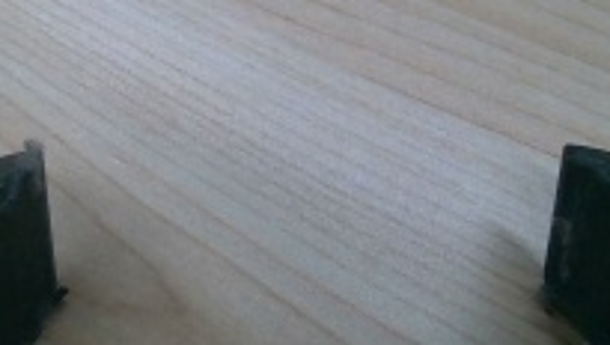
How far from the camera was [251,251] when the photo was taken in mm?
106

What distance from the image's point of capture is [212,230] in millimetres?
106

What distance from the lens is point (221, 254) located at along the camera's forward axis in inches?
4.12

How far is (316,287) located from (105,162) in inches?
1.65

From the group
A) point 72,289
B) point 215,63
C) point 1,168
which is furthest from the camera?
point 215,63

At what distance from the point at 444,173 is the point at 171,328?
2.08 inches

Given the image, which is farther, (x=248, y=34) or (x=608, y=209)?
(x=248, y=34)

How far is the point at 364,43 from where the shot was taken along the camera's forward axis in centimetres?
12.6

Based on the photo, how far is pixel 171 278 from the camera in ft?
0.336

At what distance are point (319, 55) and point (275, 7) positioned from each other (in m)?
0.014

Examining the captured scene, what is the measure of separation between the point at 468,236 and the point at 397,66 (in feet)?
0.115

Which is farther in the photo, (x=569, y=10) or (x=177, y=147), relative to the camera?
(x=569, y=10)

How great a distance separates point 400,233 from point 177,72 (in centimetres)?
5.0

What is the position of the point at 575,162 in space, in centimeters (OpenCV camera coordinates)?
(3.4, -0.1, 8.4)

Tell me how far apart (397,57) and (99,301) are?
0.070m

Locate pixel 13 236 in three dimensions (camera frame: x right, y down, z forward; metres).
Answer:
(-0.034, 0.008, 0.073)

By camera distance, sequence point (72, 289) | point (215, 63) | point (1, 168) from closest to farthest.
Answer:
point (1, 168)
point (72, 289)
point (215, 63)

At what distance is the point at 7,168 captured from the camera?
0.076 metres

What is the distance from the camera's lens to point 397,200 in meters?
0.112

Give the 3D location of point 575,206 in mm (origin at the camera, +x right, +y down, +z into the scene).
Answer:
(34, 4, 85)

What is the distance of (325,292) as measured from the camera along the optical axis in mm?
104

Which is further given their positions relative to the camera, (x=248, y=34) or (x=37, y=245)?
(x=248, y=34)

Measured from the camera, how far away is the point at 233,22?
0.126m
